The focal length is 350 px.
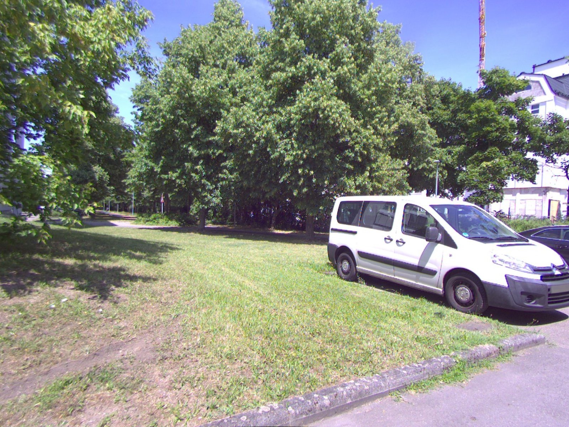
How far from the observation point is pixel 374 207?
950 centimetres

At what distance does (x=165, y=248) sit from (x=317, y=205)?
8307mm

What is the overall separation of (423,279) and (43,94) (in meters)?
6.07

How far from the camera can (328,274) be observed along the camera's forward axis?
755 centimetres

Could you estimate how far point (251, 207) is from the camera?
35.5m

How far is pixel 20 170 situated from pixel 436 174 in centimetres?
2255

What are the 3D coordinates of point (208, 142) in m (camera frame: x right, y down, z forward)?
(-4.04, -3.65, 18.66)

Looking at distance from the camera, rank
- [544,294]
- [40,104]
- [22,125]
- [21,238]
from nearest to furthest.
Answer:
[40,104], [544,294], [22,125], [21,238]

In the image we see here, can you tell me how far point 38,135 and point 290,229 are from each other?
2015 cm

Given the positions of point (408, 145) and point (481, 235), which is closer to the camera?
point (481, 235)

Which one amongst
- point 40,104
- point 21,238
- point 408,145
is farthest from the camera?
point 408,145

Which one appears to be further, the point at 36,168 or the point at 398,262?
the point at 398,262

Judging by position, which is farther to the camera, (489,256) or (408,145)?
(408,145)

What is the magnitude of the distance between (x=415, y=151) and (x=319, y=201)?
9352mm

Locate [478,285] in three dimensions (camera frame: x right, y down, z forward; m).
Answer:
(2.94, 1.06, 5.39)

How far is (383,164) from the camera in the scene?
48.6 feet

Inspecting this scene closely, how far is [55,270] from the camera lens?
14.9 ft

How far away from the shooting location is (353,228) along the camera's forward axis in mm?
7943

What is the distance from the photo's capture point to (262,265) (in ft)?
25.8

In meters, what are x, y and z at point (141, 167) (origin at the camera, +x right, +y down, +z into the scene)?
(-8.43, -2.64, 20.49)

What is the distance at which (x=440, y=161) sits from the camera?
21405 mm

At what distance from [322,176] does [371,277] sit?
6.86 meters

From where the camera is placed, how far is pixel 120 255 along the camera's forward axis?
243 inches
